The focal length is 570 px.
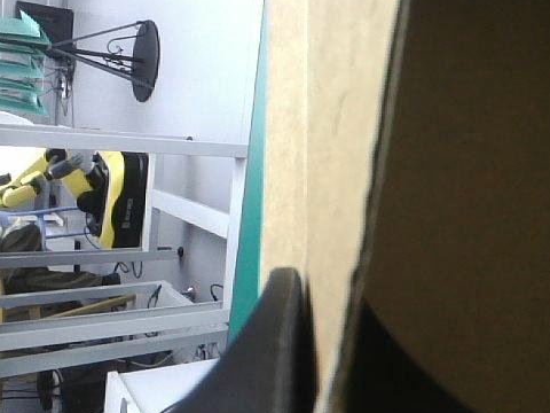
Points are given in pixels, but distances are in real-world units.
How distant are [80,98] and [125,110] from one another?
1.141 m

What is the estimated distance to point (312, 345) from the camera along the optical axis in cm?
9.6

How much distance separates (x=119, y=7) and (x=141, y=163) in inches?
55.25

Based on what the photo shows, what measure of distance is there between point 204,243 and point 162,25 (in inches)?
60.24

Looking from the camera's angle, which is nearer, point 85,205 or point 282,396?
point 282,396

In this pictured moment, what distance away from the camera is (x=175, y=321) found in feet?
6.663

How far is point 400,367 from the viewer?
80 mm

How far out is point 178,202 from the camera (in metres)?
2.865

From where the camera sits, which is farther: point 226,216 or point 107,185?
point 107,185

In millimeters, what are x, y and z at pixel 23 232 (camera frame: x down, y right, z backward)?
(162, -1655, -3899)

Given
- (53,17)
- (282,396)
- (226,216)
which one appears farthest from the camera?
(53,17)

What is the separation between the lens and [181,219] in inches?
111.42

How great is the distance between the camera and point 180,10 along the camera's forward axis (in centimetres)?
326.4

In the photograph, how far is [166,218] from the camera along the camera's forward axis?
3182 mm

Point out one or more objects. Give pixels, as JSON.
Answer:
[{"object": "brown board", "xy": [517, 142]}]

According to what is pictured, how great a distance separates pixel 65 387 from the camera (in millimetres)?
3045

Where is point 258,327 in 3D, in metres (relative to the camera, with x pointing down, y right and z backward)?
(0.019, -0.003, -0.093)

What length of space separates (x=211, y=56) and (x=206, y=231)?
0.912 m
